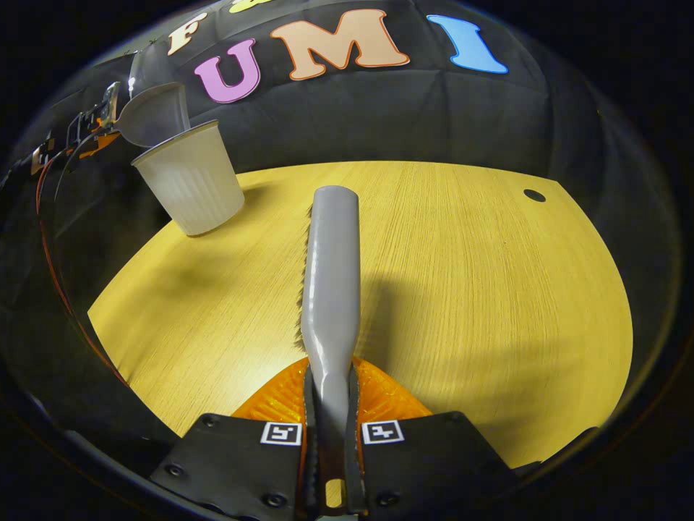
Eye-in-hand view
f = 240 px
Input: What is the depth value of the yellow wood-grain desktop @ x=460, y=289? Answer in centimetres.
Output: 22.8 cm.
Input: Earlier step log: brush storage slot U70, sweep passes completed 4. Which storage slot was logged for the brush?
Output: Slot U70.
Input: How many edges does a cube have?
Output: A cube has 12 edges.
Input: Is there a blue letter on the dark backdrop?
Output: Yes, there is.
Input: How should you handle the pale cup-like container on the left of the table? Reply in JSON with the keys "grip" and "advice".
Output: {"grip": "gentle", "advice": "Hold it lightly by the sides and keep it upright so it doesn't get squashed or tip over."}
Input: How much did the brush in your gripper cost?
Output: Can't tell from a photo.
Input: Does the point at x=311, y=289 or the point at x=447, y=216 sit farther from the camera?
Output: The point at x=447, y=216.
